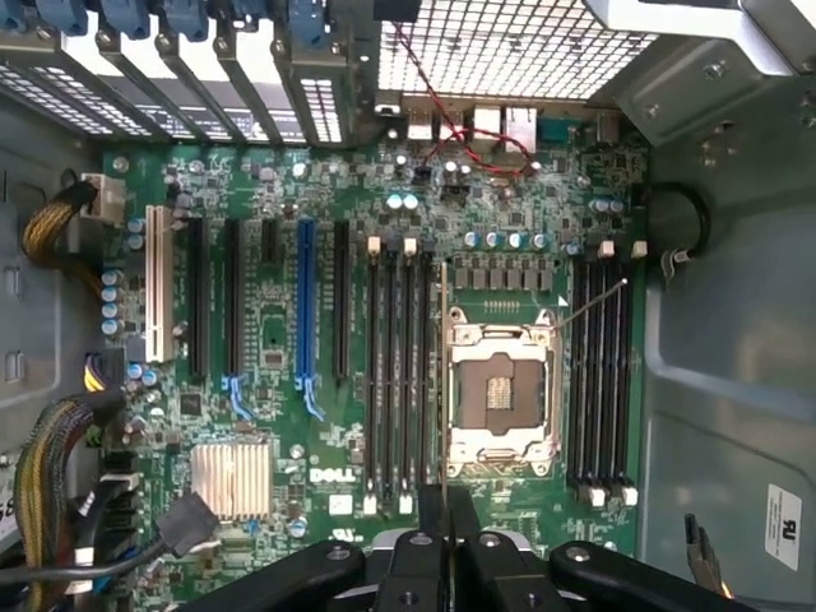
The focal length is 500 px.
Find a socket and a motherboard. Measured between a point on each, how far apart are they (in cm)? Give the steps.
Socket: pixel (499, 389), depth: about 30.6 cm
Motherboard: pixel (274, 320), depth: about 29.6 cm
Offset in the image plane: about 14.1 cm
Depth offset = 30.6 - 29.6 = 1.0 cm
Distance = sqrt(offset in the image plane^2 + depth offset^2) = sqrt(14.1^2 + 1.0^2) = 14.1 cm
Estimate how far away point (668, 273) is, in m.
0.294
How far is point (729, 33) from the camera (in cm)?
17.0
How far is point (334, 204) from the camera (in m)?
0.297
